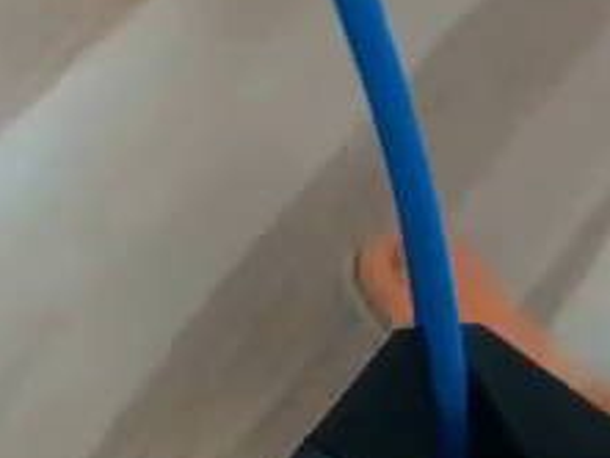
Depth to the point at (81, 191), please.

29.6 centimeters from the camera.

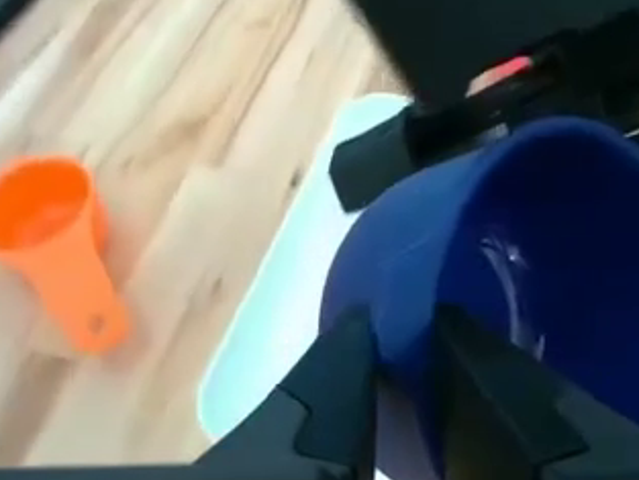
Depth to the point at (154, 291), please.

37.3 centimeters from the camera.

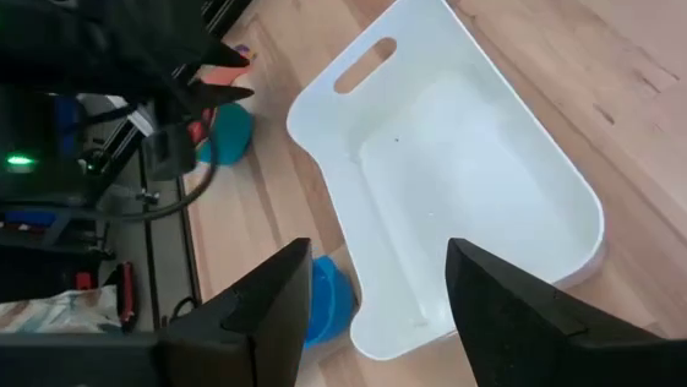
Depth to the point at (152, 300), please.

210.5 centimeters from the camera.

